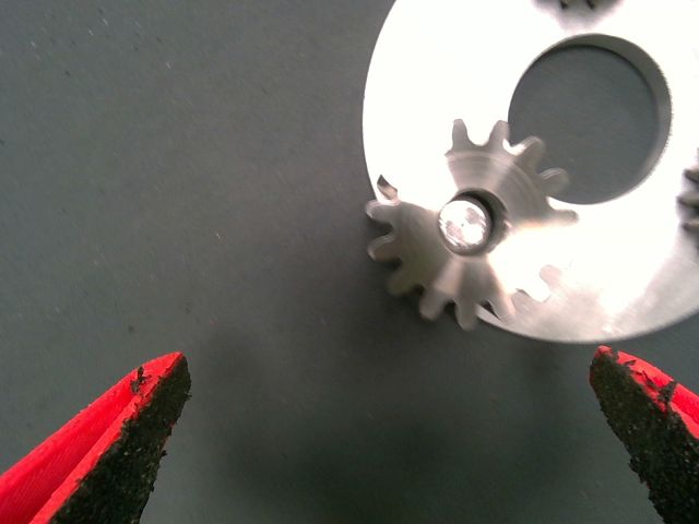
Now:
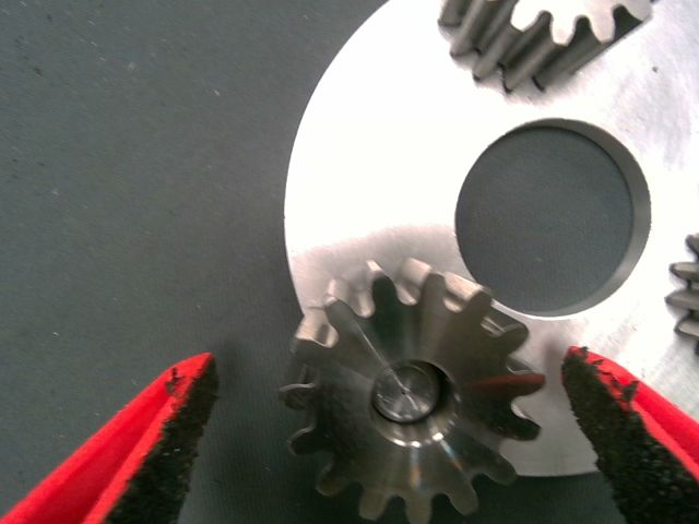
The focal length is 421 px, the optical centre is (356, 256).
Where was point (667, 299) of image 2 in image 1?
[679, 199]
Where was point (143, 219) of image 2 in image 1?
[243, 95]
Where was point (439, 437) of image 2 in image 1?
[489, 257]
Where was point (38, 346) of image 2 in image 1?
[145, 196]
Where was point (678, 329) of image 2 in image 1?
[686, 225]
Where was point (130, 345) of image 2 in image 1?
[221, 202]
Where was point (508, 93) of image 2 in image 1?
[563, 7]
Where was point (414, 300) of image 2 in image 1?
[483, 142]
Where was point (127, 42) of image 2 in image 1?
out of view
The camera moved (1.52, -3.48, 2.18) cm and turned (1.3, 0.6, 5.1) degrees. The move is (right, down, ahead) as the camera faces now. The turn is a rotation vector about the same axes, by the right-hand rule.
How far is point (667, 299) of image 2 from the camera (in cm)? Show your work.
Same point in image 1: (679, 199)
Lens distortion: small
With the camera's turn undone = (679, 199) rotated by (-1.3, -0.6, -5.1) degrees = (665, 181)
Disparity in y = 181 − 299 = -118 px
Pixels from centre = 181 − 256 = -75 px
Depth = (focal length × move down − pixels from centre × move ahead) ÷ disparity = (421 × (-3.48) − (-75) × 2.18) ÷ (-118) = (-1465.08 − (-163.5)) ÷ (-118) = -1301.58 ÷ (-118) = 11.0 cm
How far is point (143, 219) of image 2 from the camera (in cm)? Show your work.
Same point in image 1: (243, 95)
Lens distortion: small
With the camera's turn undone = (243, 95) rotated by (-1.3, -0.6, -5.1) degrees = (226, 116)
Disparity in y = 116 − 219 = -103 px
Pixels from centre = 116 − 256 = -140 px
Depth = (focal length × move down − pixels from centre × move ahead) ÷ disparity = (421 × (-3.48) − (-140) × 2.18) ÷ (-103) = (-1465.08 − (-305.2)) ÷ (-103) = -1159.88 ÷ (-103) = 11.3 cm
